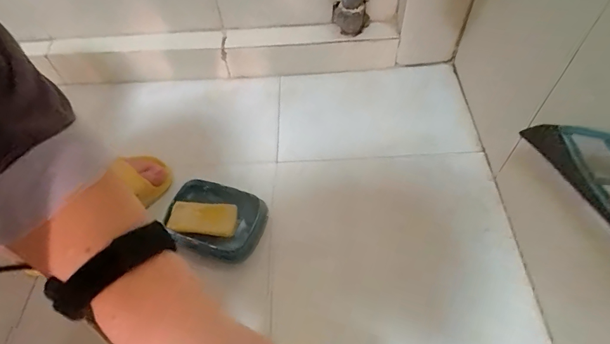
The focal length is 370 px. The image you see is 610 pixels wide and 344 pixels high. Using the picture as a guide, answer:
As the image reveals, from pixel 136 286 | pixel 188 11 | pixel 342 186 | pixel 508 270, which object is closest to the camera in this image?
pixel 136 286

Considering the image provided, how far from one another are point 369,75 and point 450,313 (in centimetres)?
50.4

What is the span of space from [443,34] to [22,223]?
743 millimetres

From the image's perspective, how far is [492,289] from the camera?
48.3 cm

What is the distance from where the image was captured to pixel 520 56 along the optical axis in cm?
69.0

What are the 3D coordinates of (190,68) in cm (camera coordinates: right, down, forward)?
(-24.8, -22.5, 81.3)

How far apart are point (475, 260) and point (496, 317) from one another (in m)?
0.07

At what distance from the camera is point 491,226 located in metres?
0.52

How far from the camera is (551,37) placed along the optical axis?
2.038ft

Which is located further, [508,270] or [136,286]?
[508,270]

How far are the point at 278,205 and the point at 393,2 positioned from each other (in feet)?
2.39

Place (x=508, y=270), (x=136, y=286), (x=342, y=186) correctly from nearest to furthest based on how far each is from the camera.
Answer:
(x=136, y=286)
(x=508, y=270)
(x=342, y=186)

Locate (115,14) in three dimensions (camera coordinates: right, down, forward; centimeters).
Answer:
(-36.8, -30.6, 72.7)

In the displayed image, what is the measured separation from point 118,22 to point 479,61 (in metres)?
0.71

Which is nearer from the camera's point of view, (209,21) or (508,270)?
(508,270)

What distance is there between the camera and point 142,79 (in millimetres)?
813

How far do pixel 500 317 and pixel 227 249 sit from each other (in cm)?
35.3

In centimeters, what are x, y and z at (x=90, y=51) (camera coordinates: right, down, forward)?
(-42.7, -24.1, 74.8)

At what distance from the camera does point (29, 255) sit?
0.805 ft

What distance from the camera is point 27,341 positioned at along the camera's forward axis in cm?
50.2

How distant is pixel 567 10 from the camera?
0.56 m

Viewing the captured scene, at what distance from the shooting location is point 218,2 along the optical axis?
2.463ft

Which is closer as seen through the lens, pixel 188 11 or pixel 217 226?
pixel 217 226
